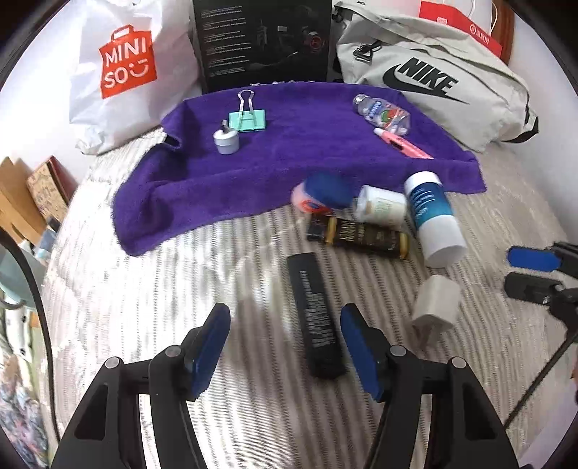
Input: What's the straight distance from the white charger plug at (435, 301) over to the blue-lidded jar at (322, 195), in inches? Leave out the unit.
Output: 3.8
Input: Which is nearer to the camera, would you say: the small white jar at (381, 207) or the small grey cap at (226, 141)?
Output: small white jar
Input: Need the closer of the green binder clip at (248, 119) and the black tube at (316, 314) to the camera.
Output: black tube
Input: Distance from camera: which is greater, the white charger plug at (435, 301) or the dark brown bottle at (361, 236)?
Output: dark brown bottle
